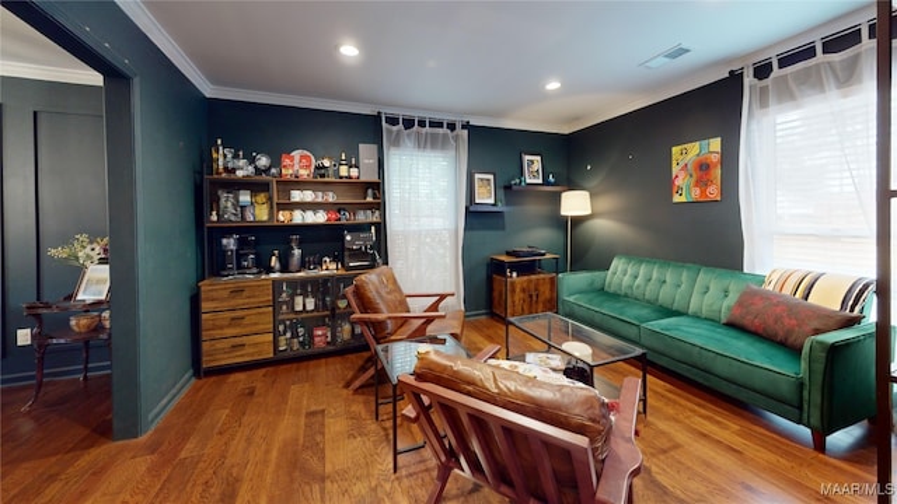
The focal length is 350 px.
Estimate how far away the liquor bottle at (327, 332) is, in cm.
326.3
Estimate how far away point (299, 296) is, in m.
3.174
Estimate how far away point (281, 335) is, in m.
3.083
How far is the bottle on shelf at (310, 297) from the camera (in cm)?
322.1
